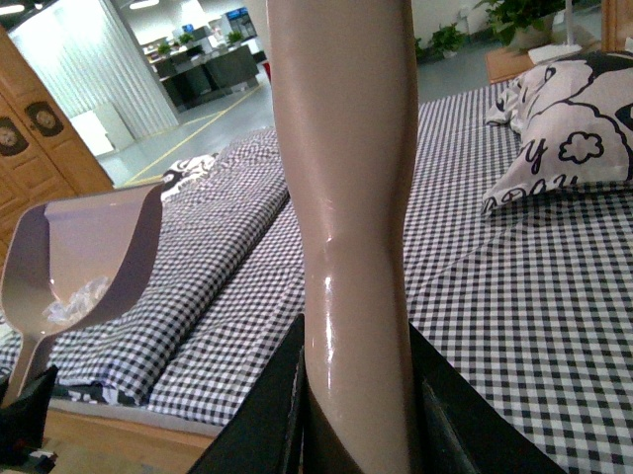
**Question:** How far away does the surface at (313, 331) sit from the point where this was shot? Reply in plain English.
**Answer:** The z-distance from the camera to the surface at (313, 331) is 8.2 centimeters.

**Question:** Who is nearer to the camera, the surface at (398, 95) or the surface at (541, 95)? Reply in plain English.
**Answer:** Looking at the surface at (398, 95) and the surface at (541, 95), what sits nearer the lens is the surface at (398, 95).

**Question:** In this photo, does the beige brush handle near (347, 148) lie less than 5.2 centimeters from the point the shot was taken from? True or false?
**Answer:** false

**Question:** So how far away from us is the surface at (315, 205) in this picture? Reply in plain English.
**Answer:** Seen from the camera, the surface at (315, 205) lies at a depth of 9.1 centimeters.

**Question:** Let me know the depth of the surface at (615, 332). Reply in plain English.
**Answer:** The camera depth at the surface at (615, 332) is 55.2 centimeters.

